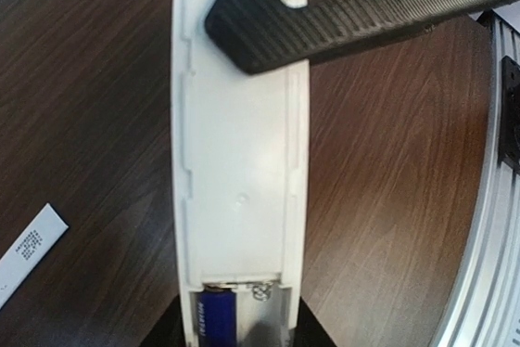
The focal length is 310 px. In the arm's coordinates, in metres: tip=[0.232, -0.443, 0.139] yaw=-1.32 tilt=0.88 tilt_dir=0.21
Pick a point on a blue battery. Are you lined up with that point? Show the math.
Blue battery: pixel (212, 324)
Going straight down, the gripper lands at: (238, 309)
Error right in the image ≈ -0.008 m
Error up in the image ≈ -0.002 m
Image right, in the arm's axes = (cos(yaw), sin(yaw)) = (cos(-1.32), sin(-1.32)) = (0.248, -0.969)
Image up, in the arm's axes = (-sin(yaw), cos(yaw)) = (0.969, 0.248)
Move = error right × image right + error up × image up = -0.008 × (0.248, -0.969) + (-0.002) × (0.969, 0.248) = (-0.004, 0.007) m
New position = tip + move = (0.232, -0.443) + (-0.004, 0.007) = (0.228, -0.436) m
Length of the move = √((-0.004)² + 0.007²) = 0.008 m
Lined up (within 0.02 m)? 0.008 < 0.02, so yes
